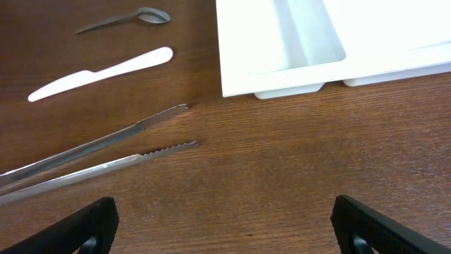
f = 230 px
For the fingertips to be even with the white plastic knife at (x=156, y=57), the arm must advance 19.3 cm.
For the fingertips to be even with the spoon at (x=153, y=16), the arm must advance 25.0 cm.
For the fingertips to be even with the thin metal utensil at (x=135, y=159), the arm must advance 9.9 cm.
For the fingers to line up with the thin metal utensil at (x=135, y=159), the hand should shift 8.0 cm left.
In the gripper's frame, the white plastic knife at (x=156, y=57) sits relative to its pointing line, up or down, at 3.0 cm up.
To line the gripper up with the white plastic knife at (x=156, y=57), it needs to move 7.9 cm left.
